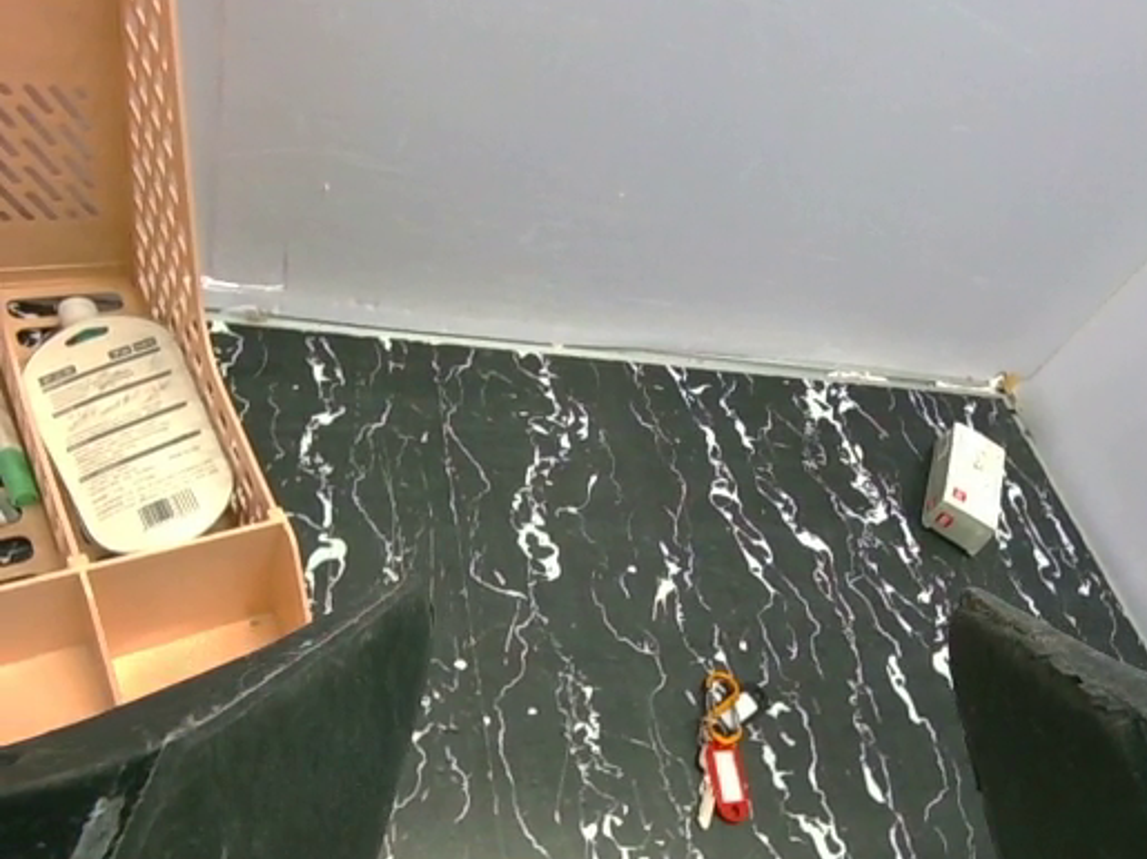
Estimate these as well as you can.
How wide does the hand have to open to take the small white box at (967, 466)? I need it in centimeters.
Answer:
6.2 cm
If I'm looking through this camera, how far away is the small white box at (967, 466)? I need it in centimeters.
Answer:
75.5 cm
